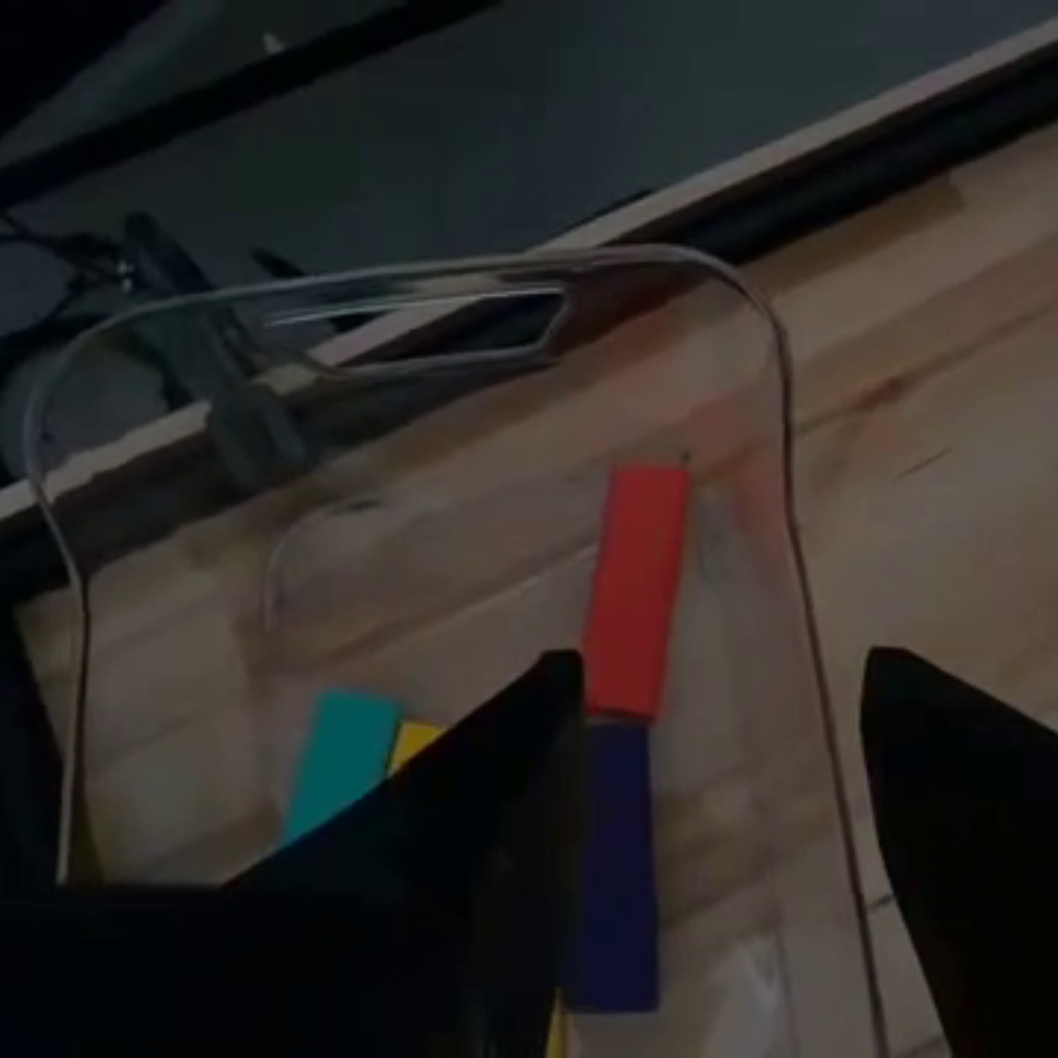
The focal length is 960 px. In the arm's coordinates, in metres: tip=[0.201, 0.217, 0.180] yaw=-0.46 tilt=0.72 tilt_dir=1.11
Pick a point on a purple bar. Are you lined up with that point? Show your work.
Purple bar: at (618, 886)
Where the gripper would land if it went straight down: (688, 829)
Error right in the picture: about -0.020 m
Error up in the picture: about -0.016 m
Picture right, in the arm's axes = (cos(yaw), sin(yaw)) = (cos(-0.46), sin(-0.46)) = (0.896, -0.444)
Picture up, in the arm's axes = (-sin(yaw), cos(yaw)) = (0.444, 0.896)
Move = error right * picture right + error up * picture up = -0.020 * (0.896, -0.444) + (-0.016) * (0.444, 0.896) = (-0.025, -0.005) m
Target = tip + move = (0.201, 0.217) + (-0.025, -0.005) = (0.176, 0.212) m
Length of the move = sqrt((-0.025)^2 + (-0.005)^2) = 0.025 m
Lined up (within 0.02 m)? 0.025 >= 0.02, so no
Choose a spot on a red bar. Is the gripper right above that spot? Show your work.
Red bar: at (639, 592)
Where the gripper would land if it went straight down: (688, 829)
Error right in the picture: about -0.015 m
Error up in the picture: about 0.066 m
Picture right, in the arm's axes = (cos(yaw), sin(yaw)) = (cos(-0.46), sin(-0.46)) = (0.896, -0.444)
Picture up, in the arm's axes = (-sin(yaw), cos(yaw)) = (0.444, 0.896)
Move = error right * picture right + error up * picture up = -0.015 * (0.896, -0.444) + 0.066 * (0.444, 0.896) = (0.016, 0.066) m
Target = tip + move = (0.201, 0.217) + (0.016, 0.066) = (0.217, 0.283) m
Length of the move = sqrt(0.016^2 + 0.066^2) = 0.068 m
Lined up (within 0.02 m)? 0.068 >= 0.02, so no
